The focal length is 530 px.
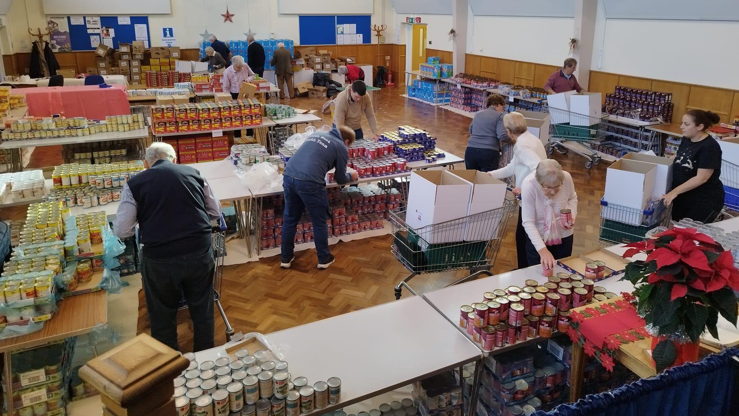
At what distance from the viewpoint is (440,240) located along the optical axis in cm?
404

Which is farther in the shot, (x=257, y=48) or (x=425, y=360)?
(x=257, y=48)

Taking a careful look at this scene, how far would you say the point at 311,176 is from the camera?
505 centimetres

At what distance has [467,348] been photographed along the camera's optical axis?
280 cm

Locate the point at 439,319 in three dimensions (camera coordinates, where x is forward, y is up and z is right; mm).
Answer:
(3057, -646, 406)

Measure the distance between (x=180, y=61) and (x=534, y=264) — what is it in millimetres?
13412

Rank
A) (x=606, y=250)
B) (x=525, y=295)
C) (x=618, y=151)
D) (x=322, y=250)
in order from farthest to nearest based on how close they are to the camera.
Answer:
(x=618, y=151), (x=322, y=250), (x=606, y=250), (x=525, y=295)

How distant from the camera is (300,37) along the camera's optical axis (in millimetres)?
17484

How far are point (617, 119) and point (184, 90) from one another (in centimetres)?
788

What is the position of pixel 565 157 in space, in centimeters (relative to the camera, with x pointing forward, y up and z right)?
(982, 93, 364)

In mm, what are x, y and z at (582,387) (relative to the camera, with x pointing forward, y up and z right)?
(3320, -1125, 1340)

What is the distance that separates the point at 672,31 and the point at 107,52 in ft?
45.4

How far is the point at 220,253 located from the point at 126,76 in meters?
12.8

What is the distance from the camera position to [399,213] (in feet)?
14.5

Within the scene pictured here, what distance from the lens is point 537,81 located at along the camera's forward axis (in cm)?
1220

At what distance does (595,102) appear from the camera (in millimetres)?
8633

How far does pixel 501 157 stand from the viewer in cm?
727

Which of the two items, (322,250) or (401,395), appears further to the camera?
(322,250)

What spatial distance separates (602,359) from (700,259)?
0.74m

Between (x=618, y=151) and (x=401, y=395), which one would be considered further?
(x=618, y=151)

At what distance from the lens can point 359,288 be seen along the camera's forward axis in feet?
17.0

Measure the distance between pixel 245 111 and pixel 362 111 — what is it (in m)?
1.98

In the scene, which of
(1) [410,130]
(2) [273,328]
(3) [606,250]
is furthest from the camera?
(1) [410,130]
